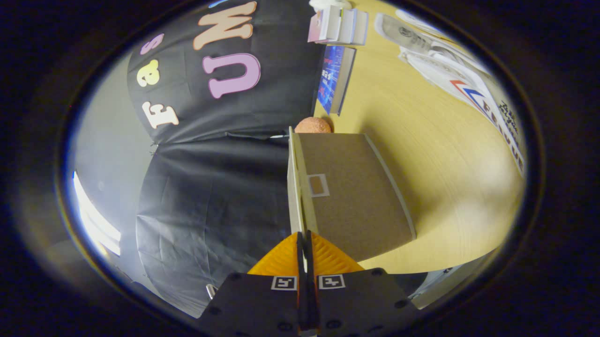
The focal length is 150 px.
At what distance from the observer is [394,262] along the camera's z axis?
21.8 cm

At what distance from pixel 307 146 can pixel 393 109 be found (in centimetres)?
18.5

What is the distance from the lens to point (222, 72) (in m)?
0.552

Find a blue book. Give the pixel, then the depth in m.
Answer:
(333, 79), 0.363 m

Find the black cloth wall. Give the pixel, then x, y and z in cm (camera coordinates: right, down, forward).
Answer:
(215,187), at (-48.2, 8.2, 74.6)

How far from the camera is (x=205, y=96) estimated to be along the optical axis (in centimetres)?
66.1

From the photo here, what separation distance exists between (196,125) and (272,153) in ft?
1.985

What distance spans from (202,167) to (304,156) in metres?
0.835

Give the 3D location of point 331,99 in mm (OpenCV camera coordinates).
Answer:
(83, -262, 412)

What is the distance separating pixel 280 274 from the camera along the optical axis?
0.245 ft

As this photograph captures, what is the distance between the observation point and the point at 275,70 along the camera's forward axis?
0.622 meters

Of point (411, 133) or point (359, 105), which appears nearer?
point (411, 133)

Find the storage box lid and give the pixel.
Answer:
[299, 188]

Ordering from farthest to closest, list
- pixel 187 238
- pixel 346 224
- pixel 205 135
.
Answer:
pixel 205 135 > pixel 187 238 > pixel 346 224

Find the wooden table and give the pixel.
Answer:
[445,159]

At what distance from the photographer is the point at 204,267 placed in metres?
0.508

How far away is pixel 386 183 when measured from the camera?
0.226 m

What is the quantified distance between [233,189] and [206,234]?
31.7 centimetres

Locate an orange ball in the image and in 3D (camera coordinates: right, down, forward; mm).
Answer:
(313, 125), at (34, -200, 516)

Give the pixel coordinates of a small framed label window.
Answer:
(318, 185)

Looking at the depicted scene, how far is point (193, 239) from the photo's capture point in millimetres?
577

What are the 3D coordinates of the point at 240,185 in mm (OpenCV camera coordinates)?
(-337, 65, 773)
